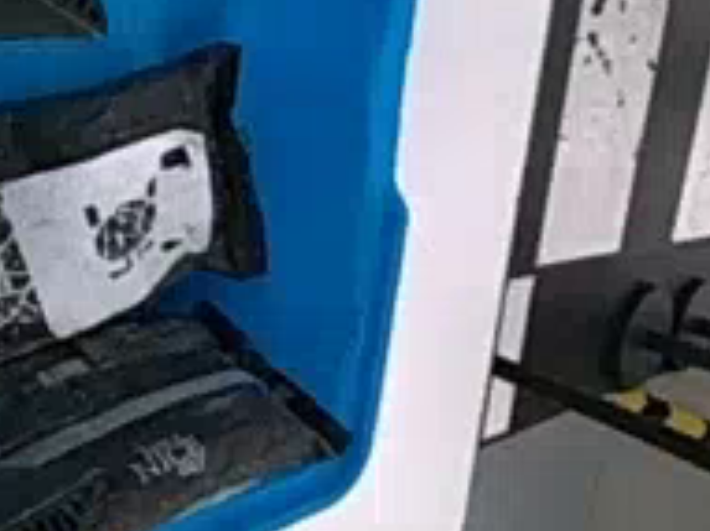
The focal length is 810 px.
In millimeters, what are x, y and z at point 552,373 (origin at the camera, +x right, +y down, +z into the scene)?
(527, 287, 2128)

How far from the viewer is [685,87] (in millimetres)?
2216

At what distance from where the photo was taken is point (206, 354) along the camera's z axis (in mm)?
286

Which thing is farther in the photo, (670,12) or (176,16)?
(670,12)

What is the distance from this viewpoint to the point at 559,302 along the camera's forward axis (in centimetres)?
205.8

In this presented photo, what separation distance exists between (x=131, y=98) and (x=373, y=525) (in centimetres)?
29.9

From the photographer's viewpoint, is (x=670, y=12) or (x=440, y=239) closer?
(x=440, y=239)

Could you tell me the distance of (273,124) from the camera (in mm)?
306

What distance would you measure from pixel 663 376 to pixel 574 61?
4.124 ft

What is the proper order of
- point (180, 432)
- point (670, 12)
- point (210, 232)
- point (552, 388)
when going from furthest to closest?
point (670, 12), point (552, 388), point (210, 232), point (180, 432)

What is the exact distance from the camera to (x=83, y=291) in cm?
26.0

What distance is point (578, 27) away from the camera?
1.77m

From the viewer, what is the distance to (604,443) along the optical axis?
2.47 meters

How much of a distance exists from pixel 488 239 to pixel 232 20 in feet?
0.72

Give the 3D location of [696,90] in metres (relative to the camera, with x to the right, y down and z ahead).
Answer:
(0.989, -0.506, 2.268)

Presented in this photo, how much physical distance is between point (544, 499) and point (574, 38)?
1.30 m

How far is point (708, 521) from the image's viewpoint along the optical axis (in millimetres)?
2251

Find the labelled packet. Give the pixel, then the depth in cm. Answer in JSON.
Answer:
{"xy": [120, 232], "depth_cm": 26.1}
